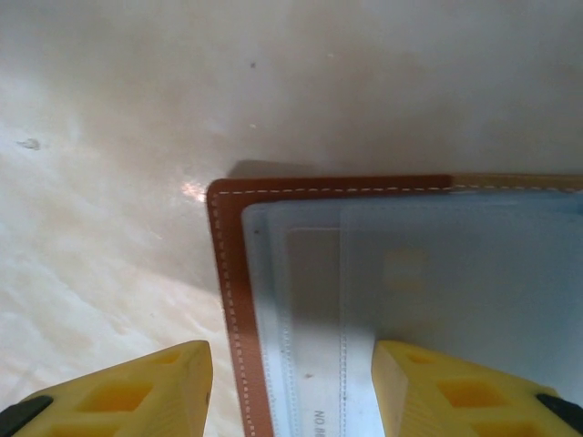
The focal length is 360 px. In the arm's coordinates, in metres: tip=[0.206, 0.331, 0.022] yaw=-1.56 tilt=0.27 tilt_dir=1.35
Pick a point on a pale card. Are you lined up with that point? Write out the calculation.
Pale card: at (410, 273)
Spot straight below the gripper: (298, 344)
Gap right in the picture ≈ 0.026 m
Gap up in the picture ≈ 0.026 m
Picture right, in the arm's axes = (cos(yaw), sin(yaw)) = (cos(-1.56), sin(-1.56)) = (0.011, -1.000)
Picture up, in the arm's axes = (-sin(yaw), cos(yaw)) = (1.000, 0.011)
Move = gap right * picture right + gap up * picture up = 0.026 * (0.011, -1.000) + 0.026 * (1.000, 0.011) = (0.026, -0.026) m
Target = tip + move = (0.206, 0.331) + (0.026, -0.026) = (0.232, 0.305) m
Length of the move = sqrt(0.026^2 + (-0.026)^2) = 0.037 m
Lined up (within 0.02 m)? 0.037 >= 0.02, so no
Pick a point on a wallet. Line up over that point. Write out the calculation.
Wallet: at (229, 273)
Spot straight below the gripper: (298, 344)
Gap right in the picture ≈ -0.020 m
Gap up in the picture ≈ 0.019 m
Picture right, in the arm's axes = (cos(yaw), sin(yaw)) = (cos(-1.56), sin(-1.56)) = (0.011, -1.000)
Picture up, in the arm's axes = (-sin(yaw), cos(yaw)) = (1.000, 0.011)
Move = gap right * picture right + gap up * picture up = -0.020 * (0.011, -1.000) + 0.019 * (1.000, 0.011) = (0.019, 0.020) m
Target = tip + move = (0.206, 0.331) + (0.019, 0.020) = (0.225, 0.351) m
Length of the move = sqrt(0.019^2 + 0.020^2) = 0.028 m
Lined up already (within 0.02 m)? 0.028 >= 0.02, so no
